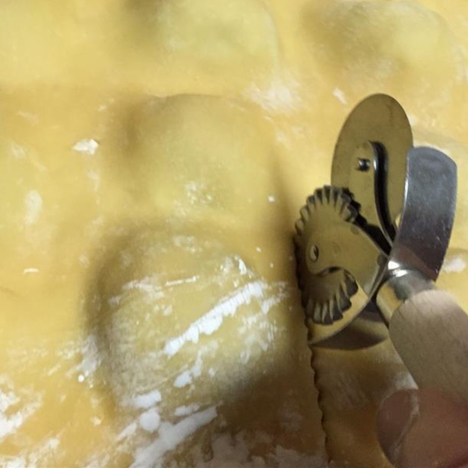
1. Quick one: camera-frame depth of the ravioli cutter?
27.7 centimeters
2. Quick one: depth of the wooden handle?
26.0 centimeters
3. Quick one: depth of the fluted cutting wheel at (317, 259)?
30.7 centimeters
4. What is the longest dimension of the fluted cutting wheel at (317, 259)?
3.8 centimeters
